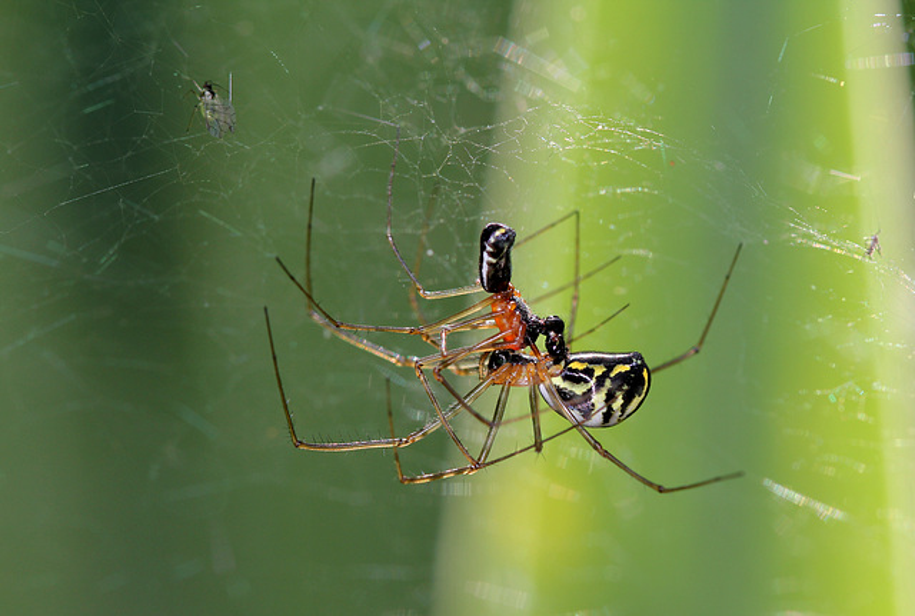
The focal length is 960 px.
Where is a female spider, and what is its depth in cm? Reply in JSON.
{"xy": [571, 395], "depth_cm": 3.1}
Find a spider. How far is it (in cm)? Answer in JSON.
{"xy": [496, 360], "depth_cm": 3.2}
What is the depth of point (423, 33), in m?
0.032
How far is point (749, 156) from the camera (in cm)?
2.7
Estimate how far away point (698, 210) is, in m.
0.028
